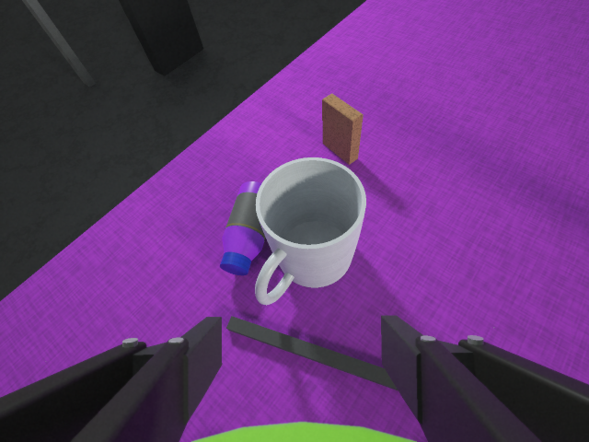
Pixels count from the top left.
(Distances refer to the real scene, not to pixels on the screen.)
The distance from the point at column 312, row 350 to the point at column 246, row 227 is 13.5 centimeters.
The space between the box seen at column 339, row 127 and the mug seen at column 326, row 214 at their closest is 8.6 centimeters.
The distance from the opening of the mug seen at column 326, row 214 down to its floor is 10.0 centimeters.
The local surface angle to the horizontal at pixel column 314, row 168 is 89°.
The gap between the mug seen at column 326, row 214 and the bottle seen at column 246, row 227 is 1.0 centimeters.
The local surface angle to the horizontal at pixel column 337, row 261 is 88°.
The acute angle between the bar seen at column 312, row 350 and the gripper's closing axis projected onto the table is 19°.
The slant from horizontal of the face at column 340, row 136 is 90°.
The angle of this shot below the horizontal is 59°.
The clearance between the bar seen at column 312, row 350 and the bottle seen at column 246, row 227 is 4.3 centimeters.
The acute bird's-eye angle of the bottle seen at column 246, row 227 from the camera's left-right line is 78°.
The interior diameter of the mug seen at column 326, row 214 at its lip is 8.6 centimeters.
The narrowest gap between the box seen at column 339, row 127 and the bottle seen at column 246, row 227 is 10.7 centimeters.
